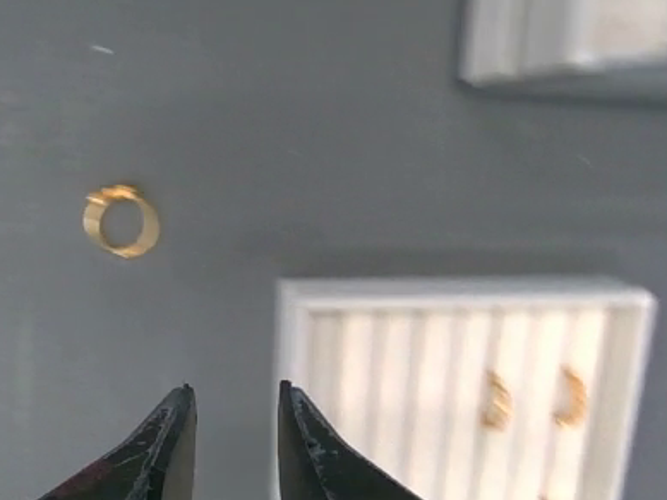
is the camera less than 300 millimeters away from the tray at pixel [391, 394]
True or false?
true
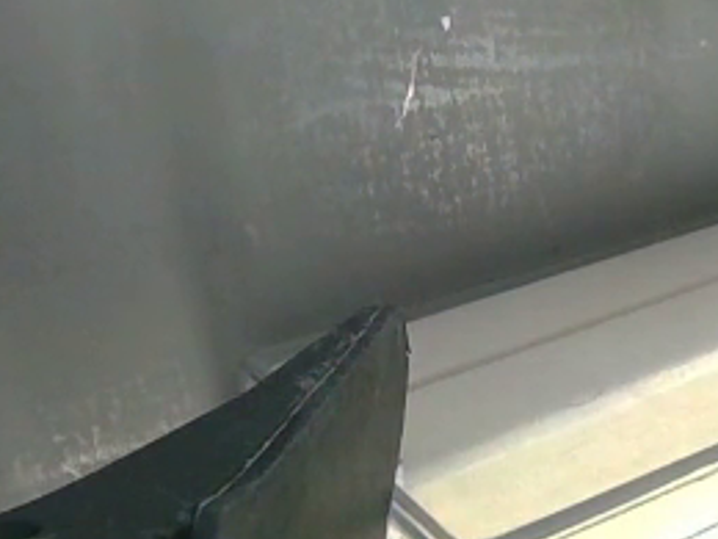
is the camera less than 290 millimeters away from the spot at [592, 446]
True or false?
true
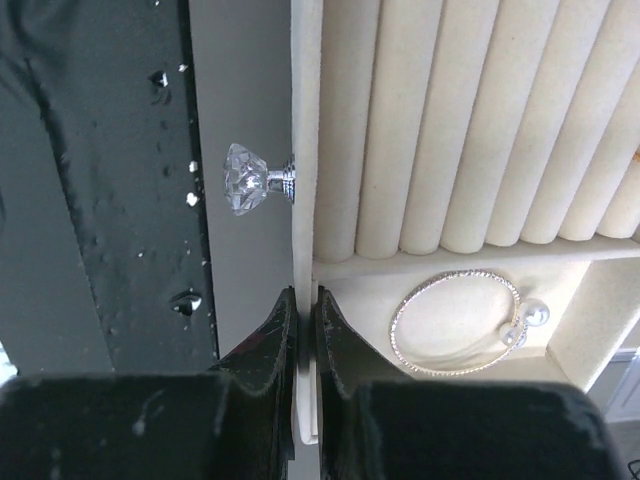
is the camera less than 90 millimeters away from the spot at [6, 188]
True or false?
false
